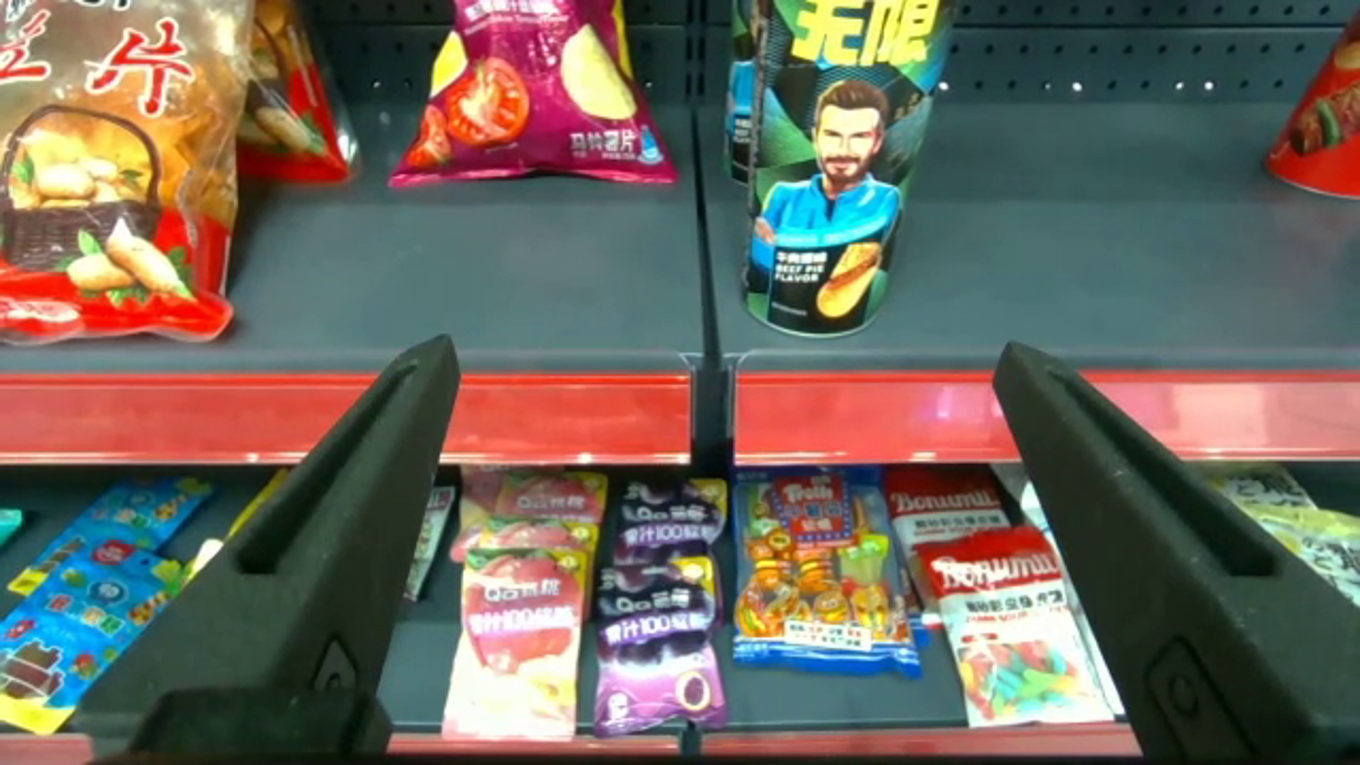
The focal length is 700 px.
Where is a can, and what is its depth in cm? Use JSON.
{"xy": [853, 54], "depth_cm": 22.5}
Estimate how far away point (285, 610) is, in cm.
7.1
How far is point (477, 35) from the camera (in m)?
0.37
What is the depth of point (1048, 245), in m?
0.36
